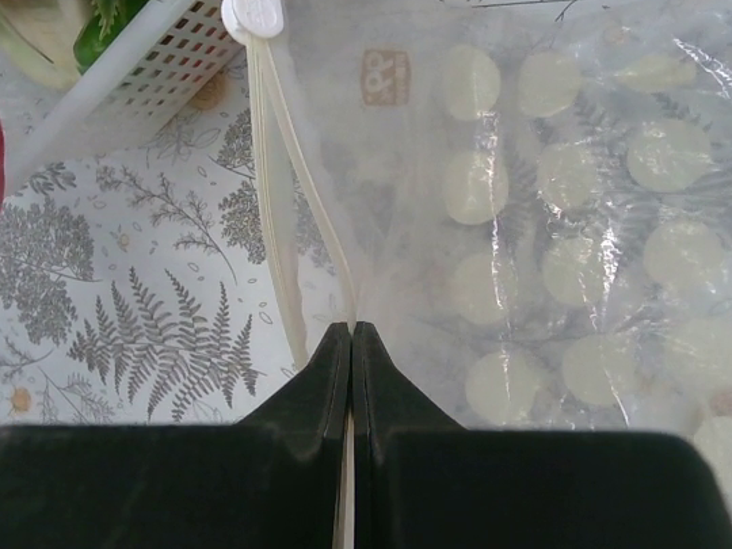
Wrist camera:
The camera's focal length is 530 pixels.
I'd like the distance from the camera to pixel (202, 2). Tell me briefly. Measured from the camera, pixel (202, 2) is 22.7 cm away.
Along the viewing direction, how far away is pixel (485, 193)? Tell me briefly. The distance from the camera to pixel (485, 193) is 26.7 cm.
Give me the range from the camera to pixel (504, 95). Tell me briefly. The range from the camera to pixel (504, 95) is 26.0 cm.
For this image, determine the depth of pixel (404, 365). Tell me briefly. The z-distance from the camera to pixel (404, 365) is 28.6 cm.
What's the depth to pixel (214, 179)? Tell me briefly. Pixel (214, 179) sits 32.2 cm from the camera.
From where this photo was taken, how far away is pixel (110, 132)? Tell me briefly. In camera coordinates, pixel (110, 132) has a depth of 27.8 cm.
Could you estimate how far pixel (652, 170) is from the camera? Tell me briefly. The estimated depth of pixel (652, 170) from the camera is 24.0 cm.
